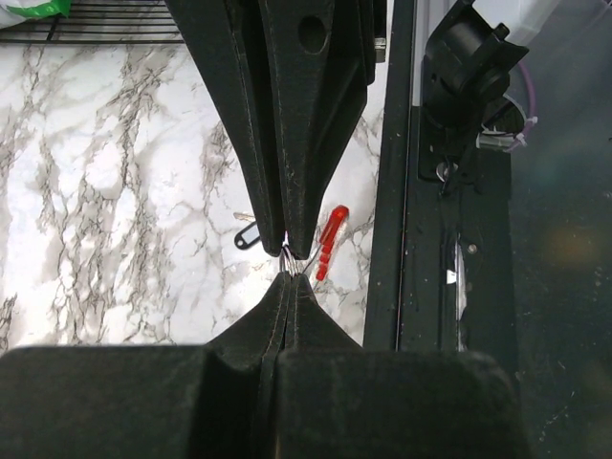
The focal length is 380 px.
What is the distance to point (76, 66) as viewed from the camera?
1.676 ft

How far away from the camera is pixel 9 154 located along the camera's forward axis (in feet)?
1.511

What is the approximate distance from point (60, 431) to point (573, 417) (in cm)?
47.1

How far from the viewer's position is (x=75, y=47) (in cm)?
52.2

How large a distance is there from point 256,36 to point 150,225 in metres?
0.361

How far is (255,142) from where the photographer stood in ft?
0.416

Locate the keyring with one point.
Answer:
(247, 236)

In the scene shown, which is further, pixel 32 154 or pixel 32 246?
pixel 32 154

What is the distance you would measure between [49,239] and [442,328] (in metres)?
0.449

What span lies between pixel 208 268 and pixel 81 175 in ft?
0.663

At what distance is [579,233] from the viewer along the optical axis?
0.437 metres

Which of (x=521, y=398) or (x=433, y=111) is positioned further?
(x=433, y=111)

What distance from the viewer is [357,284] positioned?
41.2 centimetres

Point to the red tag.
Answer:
(330, 241)

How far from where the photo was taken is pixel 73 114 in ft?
1.585

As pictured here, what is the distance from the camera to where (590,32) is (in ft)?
1.799

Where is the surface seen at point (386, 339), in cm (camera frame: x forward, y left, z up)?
(39.5, -8.2, -11.2)

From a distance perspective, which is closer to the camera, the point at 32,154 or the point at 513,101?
the point at 32,154

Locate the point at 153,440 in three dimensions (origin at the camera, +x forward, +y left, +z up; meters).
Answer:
(0.029, 0.012, -0.016)
